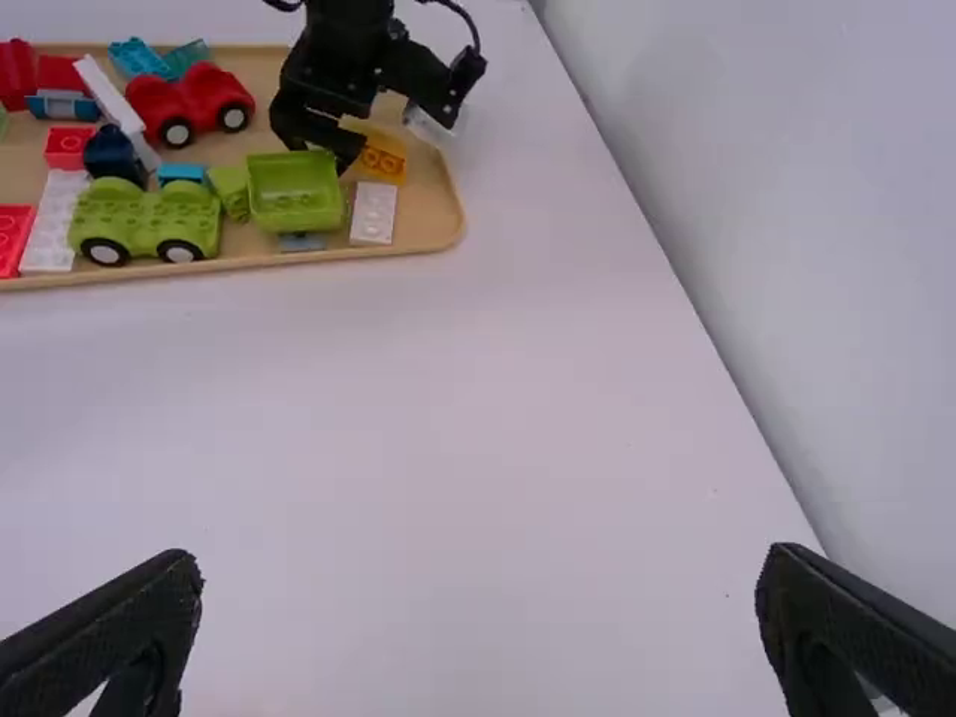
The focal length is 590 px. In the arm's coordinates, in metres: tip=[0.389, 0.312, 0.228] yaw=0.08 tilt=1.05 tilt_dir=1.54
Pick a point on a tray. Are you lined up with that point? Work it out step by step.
Tray: at (441, 221)
Where the gripper would land if lowered vertically: (389, 699)
Gap right in the picture ≈ 0.014 m
Gap up in the picture ≈ 0.350 m
Picture right, in the arm's axes = (cos(yaw), sin(yaw)) = (cos(0.08), sin(0.08)) = (0.997, 0.080)
Picture up, in the arm's axes = (-sin(yaw), cos(yaw)) = (-0.080, 0.997)
Move = gap right · picture right + gap up · picture up = 0.014 · (0.997, 0.080) + 0.350 · (-0.080, 0.997) = (-0.014, 0.350) m
Goal = tip + move = (0.389, 0.312) + (-0.014, 0.350) = (0.375, 0.662) m
Length of the move = √((-0.014)² + 0.350²) = 0.350 m
Lined up (within 0.02 m)? 0.350 ≥ 0.02, so no
